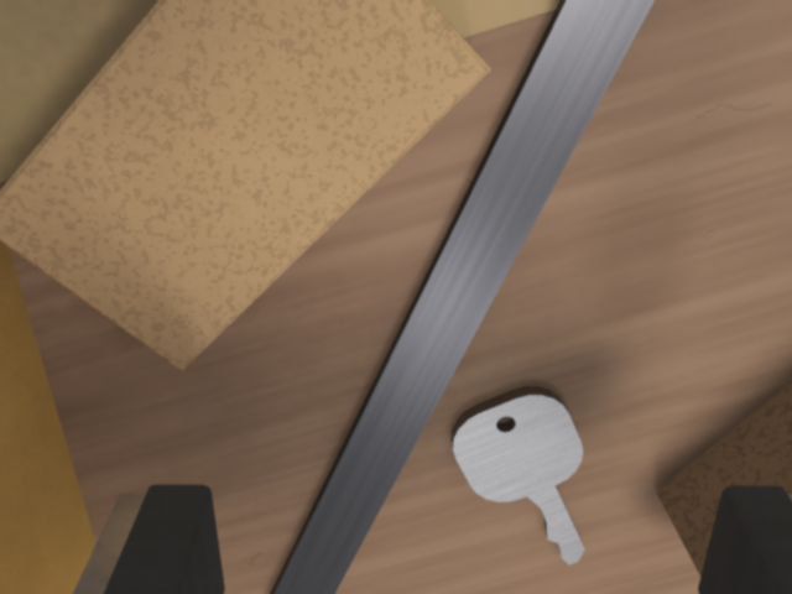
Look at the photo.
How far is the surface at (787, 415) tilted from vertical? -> 0 deg.
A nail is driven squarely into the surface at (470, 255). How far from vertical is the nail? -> 0 deg.
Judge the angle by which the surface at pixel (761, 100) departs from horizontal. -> 0 deg.
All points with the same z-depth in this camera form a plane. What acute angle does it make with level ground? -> 27 deg.
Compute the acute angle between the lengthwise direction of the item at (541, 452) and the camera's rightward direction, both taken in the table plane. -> 65 deg.
